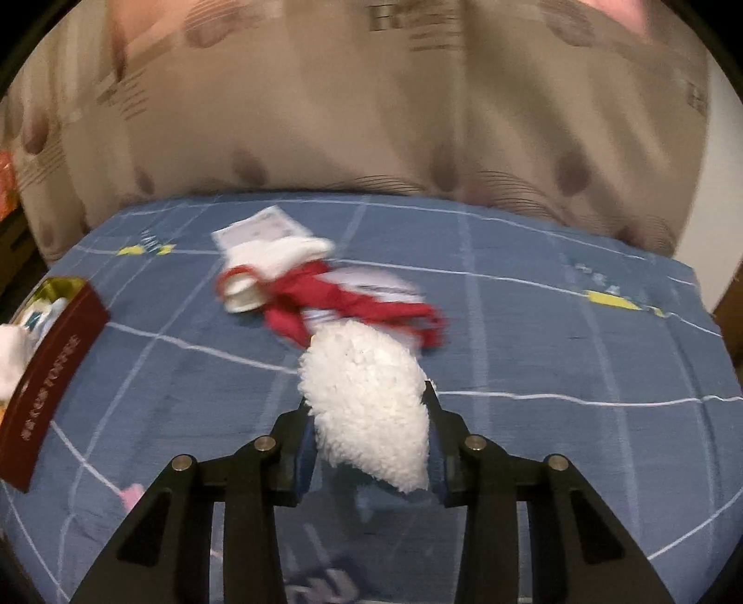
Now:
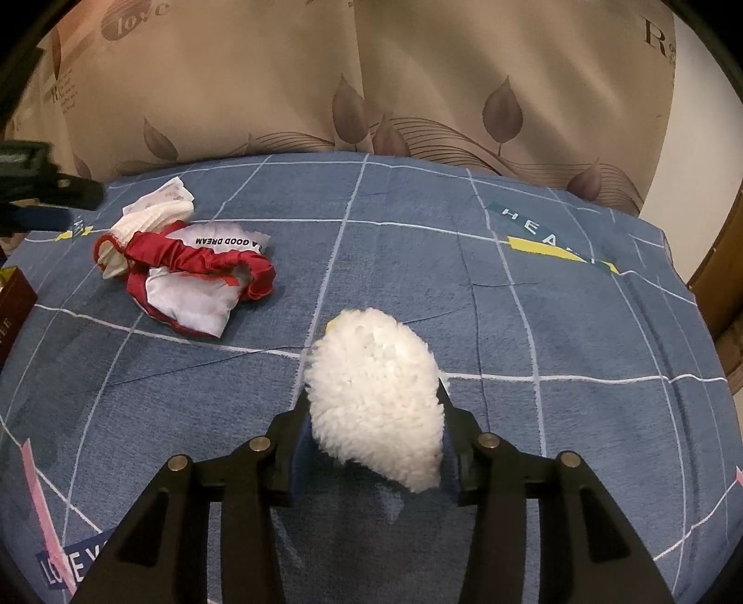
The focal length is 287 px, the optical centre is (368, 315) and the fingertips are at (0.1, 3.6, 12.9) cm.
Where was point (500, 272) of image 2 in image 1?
[585, 322]
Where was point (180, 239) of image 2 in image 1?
[339, 283]
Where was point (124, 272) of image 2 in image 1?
[260, 307]
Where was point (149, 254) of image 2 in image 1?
[309, 295]
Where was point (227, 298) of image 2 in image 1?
[408, 344]
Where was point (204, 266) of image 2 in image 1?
[378, 314]
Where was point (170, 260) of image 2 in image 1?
[336, 305]
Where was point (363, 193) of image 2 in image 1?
[474, 246]
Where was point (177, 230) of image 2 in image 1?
[327, 272]
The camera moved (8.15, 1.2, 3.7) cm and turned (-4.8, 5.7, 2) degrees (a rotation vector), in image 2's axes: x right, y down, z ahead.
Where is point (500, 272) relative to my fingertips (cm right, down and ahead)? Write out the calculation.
In image 1: (585, 322)
Lens distortion: too large to triangulate
Depth ≈ 18.3 cm
Right of the camera ≈ 9.2 cm
Down from the camera ≈ -3.0 cm
Offset = (right, down, depth) - fingertips = (9.2, -3.0, 18.3) - (0.1, 3.6, 12.9) = (9.1, -6.6, 5.4) cm
Is that point where the fingertips would close? no
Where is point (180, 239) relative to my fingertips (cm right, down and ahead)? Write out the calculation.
In image 1: (339, 283)
Lens distortion: too large to triangulate
Depth ≈ 15.4 cm
Right of the camera ≈ -12.4 cm
Down from the camera ≈ -5.0 cm
Offset = (right, down, depth) - fingertips = (-12.4, -5.0, 15.4) - (0.1, 3.6, 12.9) = (-12.5, -8.6, 2.5) cm
Is that point where the fingertips would close? no
